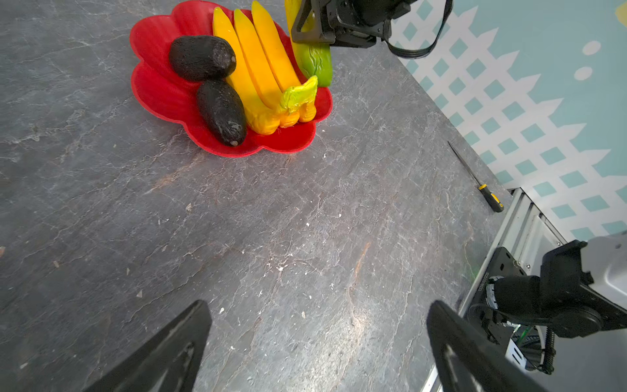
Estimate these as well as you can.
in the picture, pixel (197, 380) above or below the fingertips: below
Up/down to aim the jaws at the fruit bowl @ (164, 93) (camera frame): up
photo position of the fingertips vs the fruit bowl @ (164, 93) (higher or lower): lower
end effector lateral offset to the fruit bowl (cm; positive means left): 18.1
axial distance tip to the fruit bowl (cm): 22.8
